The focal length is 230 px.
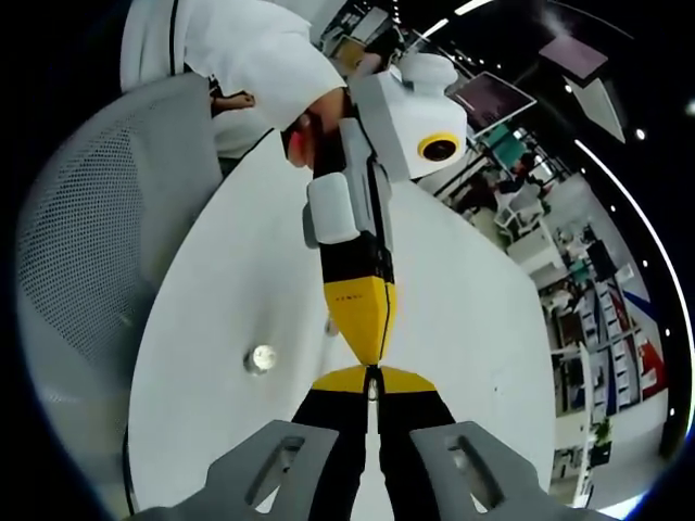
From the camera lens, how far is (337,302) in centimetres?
10.9

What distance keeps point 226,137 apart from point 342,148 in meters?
0.758

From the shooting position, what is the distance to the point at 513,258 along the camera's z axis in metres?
2.846

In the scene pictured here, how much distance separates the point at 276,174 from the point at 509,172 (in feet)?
5.860

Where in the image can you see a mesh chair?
(98, 238)

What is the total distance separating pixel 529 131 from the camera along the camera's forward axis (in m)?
1.167

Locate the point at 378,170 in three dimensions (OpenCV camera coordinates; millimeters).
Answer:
(11, -66, 152)

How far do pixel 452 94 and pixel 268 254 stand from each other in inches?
33.40

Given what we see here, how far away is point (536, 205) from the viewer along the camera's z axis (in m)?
2.331

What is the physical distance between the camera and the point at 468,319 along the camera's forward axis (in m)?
0.423

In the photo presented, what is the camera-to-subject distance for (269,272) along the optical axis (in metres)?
0.253

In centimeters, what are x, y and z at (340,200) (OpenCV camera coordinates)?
(-1.0, -2.9, 10.0)

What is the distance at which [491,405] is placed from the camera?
35.0 cm

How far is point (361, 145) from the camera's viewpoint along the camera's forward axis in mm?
114

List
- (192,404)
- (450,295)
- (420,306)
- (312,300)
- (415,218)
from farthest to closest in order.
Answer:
(415,218) > (450,295) > (420,306) > (312,300) > (192,404)

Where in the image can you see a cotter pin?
(373, 385)

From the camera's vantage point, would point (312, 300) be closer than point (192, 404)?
No

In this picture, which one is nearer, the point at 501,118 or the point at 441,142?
the point at 441,142

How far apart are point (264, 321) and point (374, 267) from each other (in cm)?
17.1
